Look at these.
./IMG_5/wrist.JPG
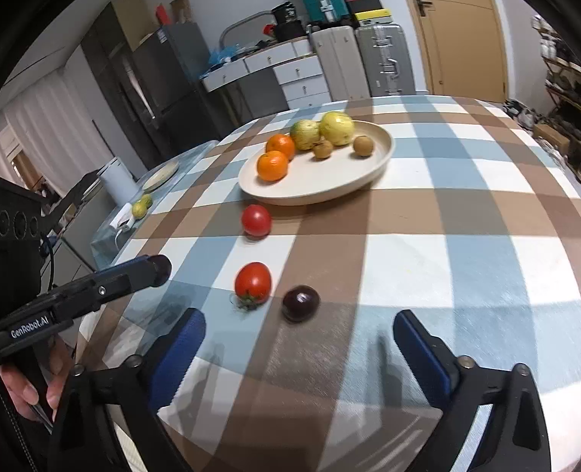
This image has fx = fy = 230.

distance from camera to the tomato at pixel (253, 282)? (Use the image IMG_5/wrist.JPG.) 6.6 in
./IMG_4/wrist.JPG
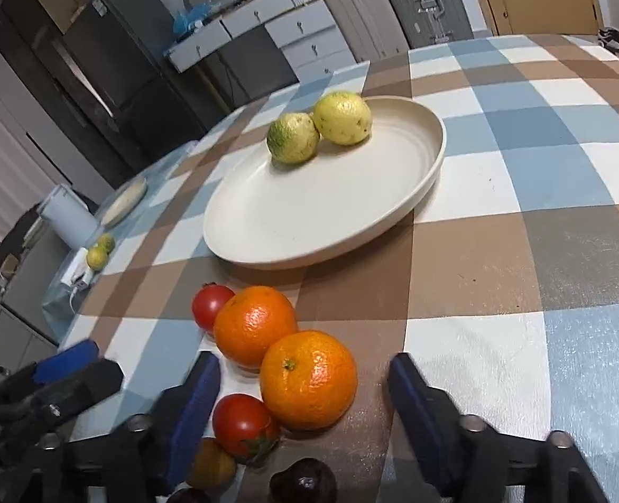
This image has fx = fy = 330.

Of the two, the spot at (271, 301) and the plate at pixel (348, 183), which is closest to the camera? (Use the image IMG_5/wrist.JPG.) the spot at (271, 301)
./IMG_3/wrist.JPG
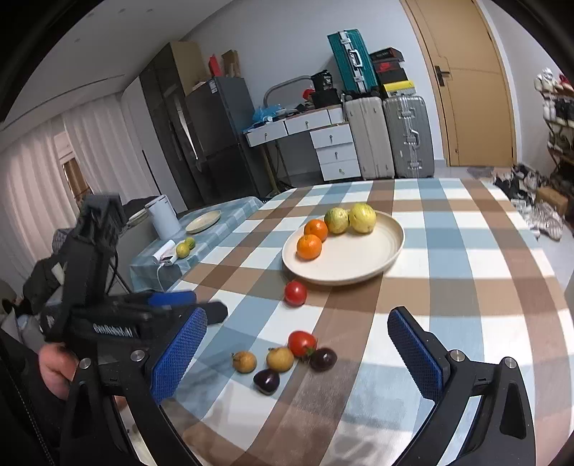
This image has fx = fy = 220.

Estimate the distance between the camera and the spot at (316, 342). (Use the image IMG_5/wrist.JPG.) 5.5 in
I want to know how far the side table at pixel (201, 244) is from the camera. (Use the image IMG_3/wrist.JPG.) 31.9 in
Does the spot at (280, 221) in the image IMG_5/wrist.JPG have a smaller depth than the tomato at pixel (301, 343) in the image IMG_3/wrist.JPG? nope
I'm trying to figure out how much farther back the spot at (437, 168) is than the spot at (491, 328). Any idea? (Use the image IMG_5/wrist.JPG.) 4.9 in
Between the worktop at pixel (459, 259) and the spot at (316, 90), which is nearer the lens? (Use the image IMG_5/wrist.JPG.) the worktop at pixel (459, 259)
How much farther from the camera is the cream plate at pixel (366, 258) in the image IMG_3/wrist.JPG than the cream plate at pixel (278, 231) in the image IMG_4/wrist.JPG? 3.4 in
